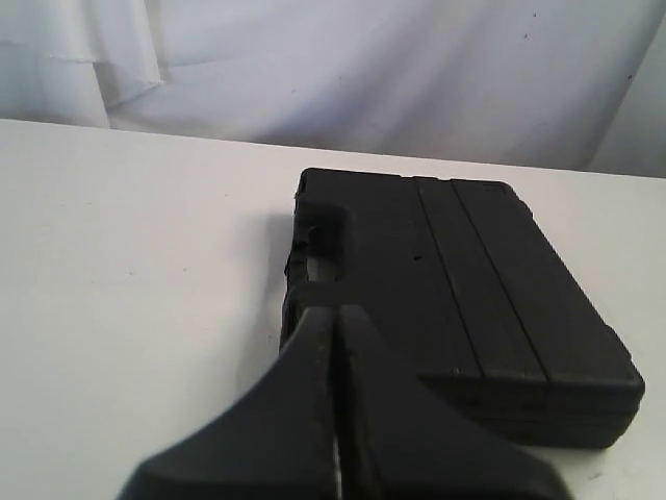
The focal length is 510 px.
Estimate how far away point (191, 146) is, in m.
0.663
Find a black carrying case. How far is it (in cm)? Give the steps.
Pixel: (450, 265)
Endpoints: (295, 220), (633, 365)
Apparent span = sqrt((633 - 295)**2 + (365 - 220)**2) = 368 px
Physical span ~ 26.9 cm
Distance from the camera = focal length * physical span / apparent span = 510 * 26.9 / 368 = 37.3 cm
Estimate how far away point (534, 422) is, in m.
0.312
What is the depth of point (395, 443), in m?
0.063
